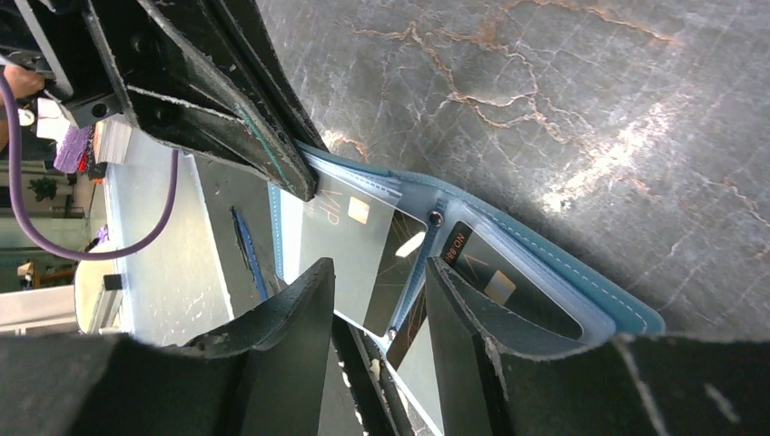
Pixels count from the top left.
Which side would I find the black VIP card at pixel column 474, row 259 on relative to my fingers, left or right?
right
